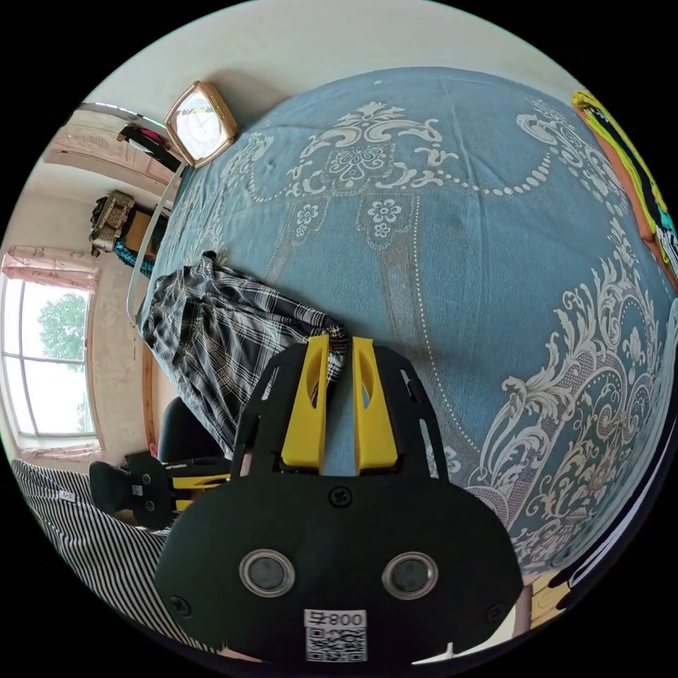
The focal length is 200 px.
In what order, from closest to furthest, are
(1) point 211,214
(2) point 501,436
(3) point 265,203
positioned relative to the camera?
(2) point 501,436, (3) point 265,203, (1) point 211,214

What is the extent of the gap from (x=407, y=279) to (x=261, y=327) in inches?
5.94

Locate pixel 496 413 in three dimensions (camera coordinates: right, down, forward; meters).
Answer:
(0.113, 0.050, 0.112)

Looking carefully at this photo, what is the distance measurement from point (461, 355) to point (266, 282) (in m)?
0.213

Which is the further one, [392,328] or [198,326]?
[198,326]

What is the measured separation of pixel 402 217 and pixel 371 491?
192 mm

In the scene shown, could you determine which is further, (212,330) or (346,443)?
(212,330)

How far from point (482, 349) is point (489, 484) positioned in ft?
0.350

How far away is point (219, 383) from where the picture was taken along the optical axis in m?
0.221

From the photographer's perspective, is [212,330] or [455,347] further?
[212,330]

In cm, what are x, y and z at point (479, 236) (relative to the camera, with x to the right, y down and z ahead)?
(11.1, -8.7, 12.3)

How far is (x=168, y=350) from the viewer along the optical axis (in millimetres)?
326

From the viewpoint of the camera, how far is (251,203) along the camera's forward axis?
254 mm

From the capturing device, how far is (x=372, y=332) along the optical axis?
6.22 inches

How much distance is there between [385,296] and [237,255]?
23.4cm

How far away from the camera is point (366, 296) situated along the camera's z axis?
0.162 metres

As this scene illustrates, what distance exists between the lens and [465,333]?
127 mm

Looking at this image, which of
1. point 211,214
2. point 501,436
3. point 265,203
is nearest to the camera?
point 501,436

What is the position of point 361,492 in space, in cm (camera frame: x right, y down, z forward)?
(0.6, 4.1, 4.5)

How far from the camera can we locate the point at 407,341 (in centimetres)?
14.5

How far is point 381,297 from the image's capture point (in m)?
0.156

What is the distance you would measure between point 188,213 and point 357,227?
1.950 ft

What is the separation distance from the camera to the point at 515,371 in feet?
0.357
